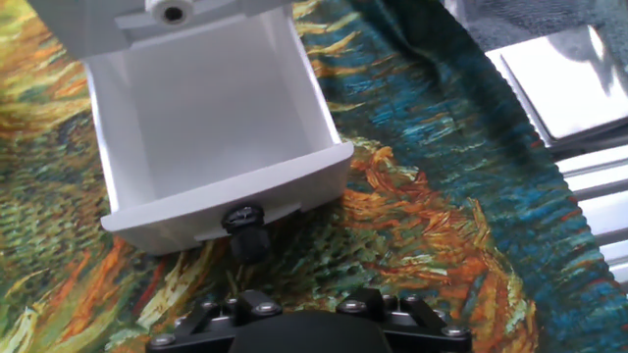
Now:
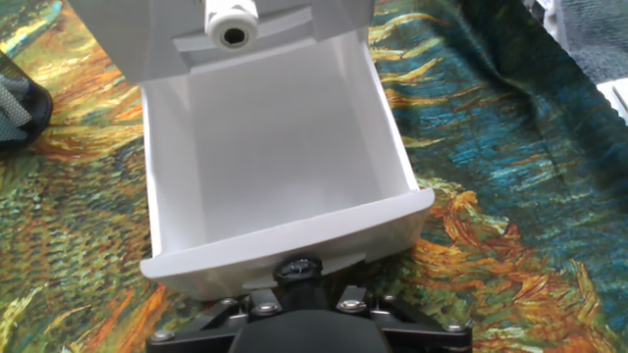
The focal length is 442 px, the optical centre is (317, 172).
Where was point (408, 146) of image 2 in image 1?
[334, 110]
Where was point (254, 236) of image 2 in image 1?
[202, 190]
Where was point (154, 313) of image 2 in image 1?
[112, 269]
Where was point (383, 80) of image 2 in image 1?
[309, 52]
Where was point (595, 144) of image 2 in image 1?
[486, 102]
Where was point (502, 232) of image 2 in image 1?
[413, 179]
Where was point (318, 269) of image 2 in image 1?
[260, 215]
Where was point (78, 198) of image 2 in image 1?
[26, 172]
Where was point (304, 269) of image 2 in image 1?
[248, 215]
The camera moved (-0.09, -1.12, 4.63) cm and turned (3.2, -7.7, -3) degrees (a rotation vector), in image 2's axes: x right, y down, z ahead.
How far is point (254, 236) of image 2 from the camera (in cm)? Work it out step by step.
Match in image 1: (202, 190)
Lens distortion: small
With the camera's turn undone = (202, 190) rotated by (-3.2, 7.7, 3) degrees = (262, 210)
Parallax in y = 210 - 236 = -26 px
Pixels from centre = 210 - 172 = 38 px
Depth = (focal length * move down - pixels from centre * move ahead) / parallax = (442 * (-1.12) - 38 * 4.63) / (-26) = (-495.04 - 175.94) / (-26) = -670.98 / (-26) = 25.8 cm
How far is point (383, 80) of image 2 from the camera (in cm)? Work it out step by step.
Match in image 1: (309, 52)
Lens distortion: small
With the camera's turn undone = (309, 52) rotated by (-3.2, 7.7, 3) degrees = (374, 79)
Parallax in x = 374 - 383 = -9 px, too small to triangulate
Depth: about 39.8 cm
